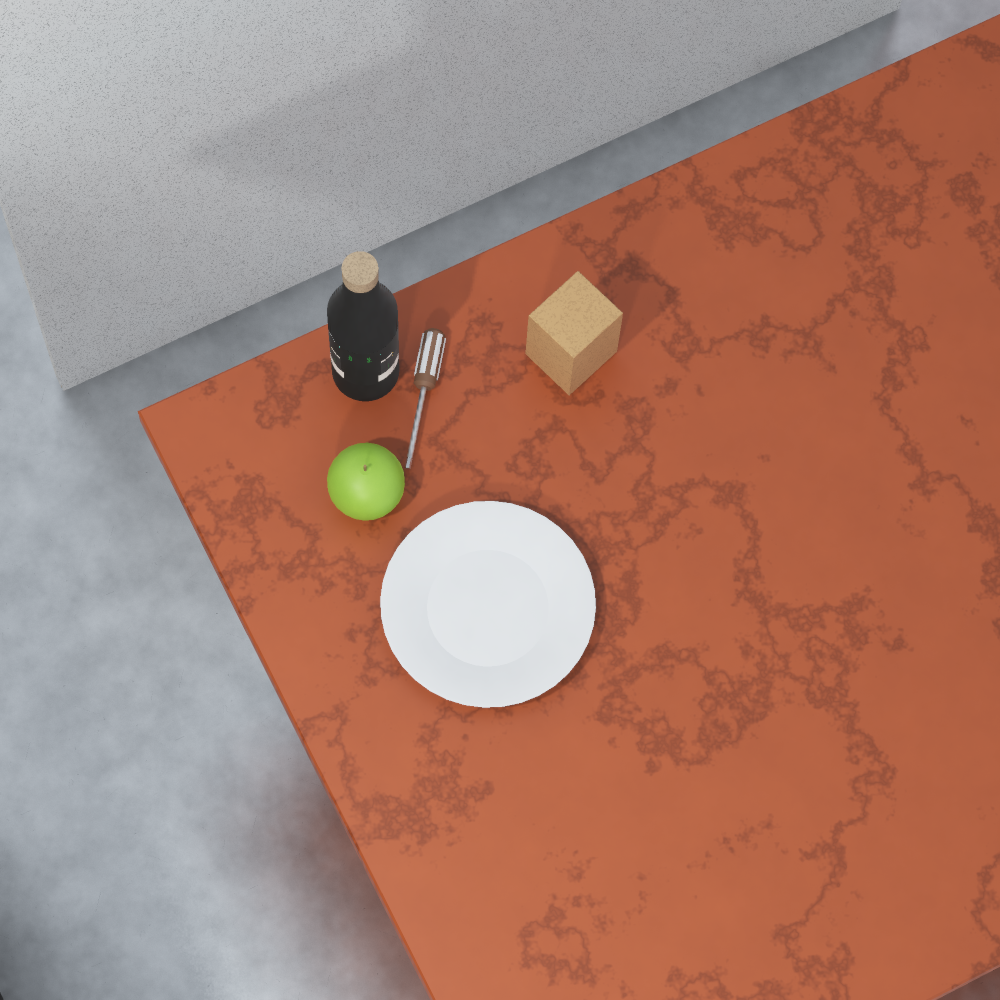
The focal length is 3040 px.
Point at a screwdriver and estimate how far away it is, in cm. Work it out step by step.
Location: (425, 377)
Edge pixels: (407, 468), (435, 328)
Size in the image = √((435 - 407)² + (468 - 328)²) = 143 px
Real size ≈ 13.0 cm
Distance = focal length · real size / size in the image = 3040 · 13.0 / 143 = 276.4 cm
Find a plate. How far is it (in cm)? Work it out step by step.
Location: (488, 604)
Edge pixels: (393, 556), (583, 651)
Size in the image = √((583 - 393)² + (651 - 556)²) = 212 px
Real size ≈ 18.3 cm
Distance = focal length · real size / size in the image = 3040 · 18.3 / 212 = 262.4 cm
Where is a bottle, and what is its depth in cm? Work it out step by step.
Location: (363, 331)
Edge pixels: (328, 327), (397, 324)
Size in the image = √((397 - 328)² + (327 - 324)²) = 69 px
Real size ≈ 5.8 cm
Distance = focal length · real size / size in the image = 3040 · 5.8 / 69 = 255.5 cm
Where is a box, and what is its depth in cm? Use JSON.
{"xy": [573, 332], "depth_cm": 261.9}
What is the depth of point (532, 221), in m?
3.580
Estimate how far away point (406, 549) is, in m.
2.633
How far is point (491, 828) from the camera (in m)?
2.574
